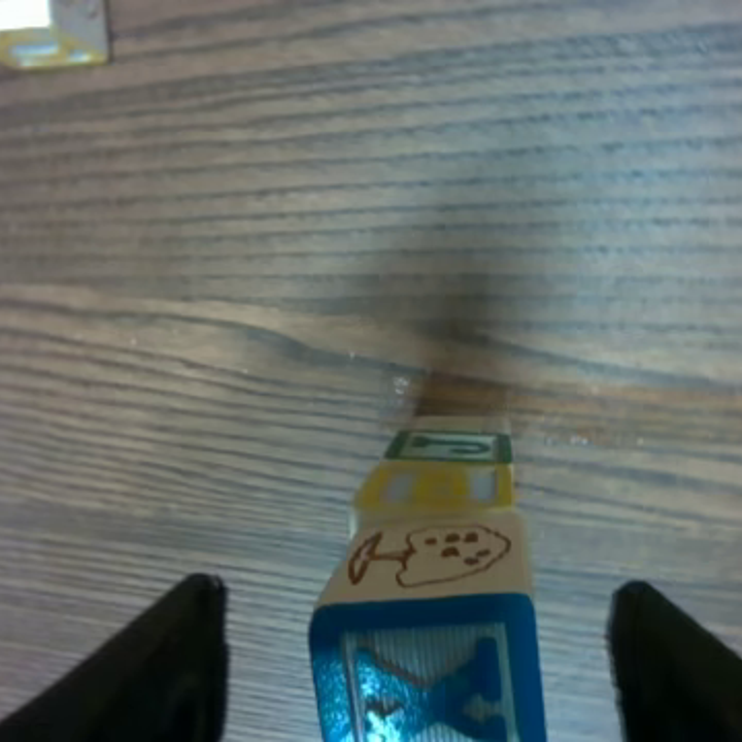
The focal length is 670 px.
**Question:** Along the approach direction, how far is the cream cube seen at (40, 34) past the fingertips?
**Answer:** 12.9 cm

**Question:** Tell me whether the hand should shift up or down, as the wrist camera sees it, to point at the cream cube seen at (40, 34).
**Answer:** up

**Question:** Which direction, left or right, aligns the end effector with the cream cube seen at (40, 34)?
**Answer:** left

